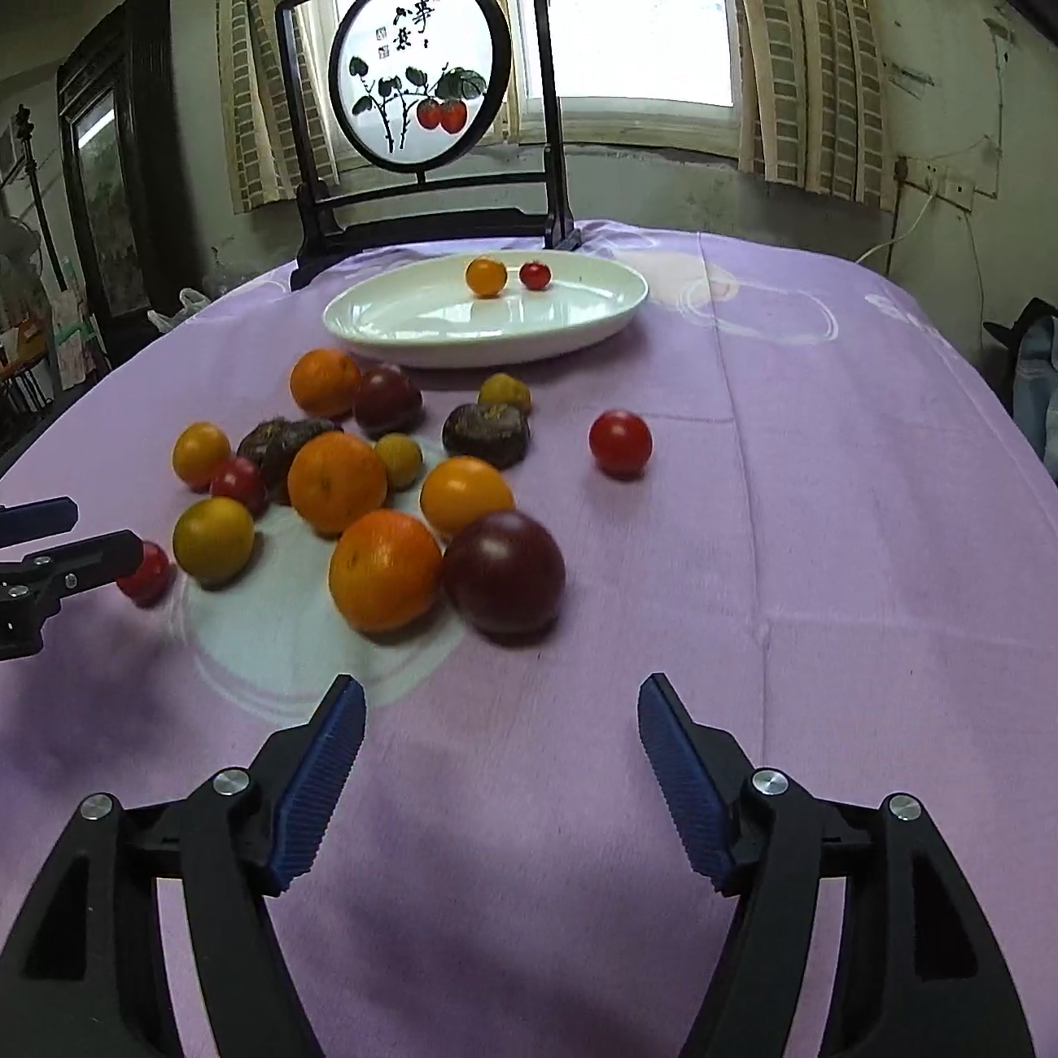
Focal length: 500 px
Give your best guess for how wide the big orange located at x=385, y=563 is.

0.041 metres

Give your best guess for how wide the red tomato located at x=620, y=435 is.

0.028 metres

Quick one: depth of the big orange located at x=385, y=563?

0.161 metres

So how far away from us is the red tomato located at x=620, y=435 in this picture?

0.216 metres

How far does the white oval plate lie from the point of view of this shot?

0.394 metres

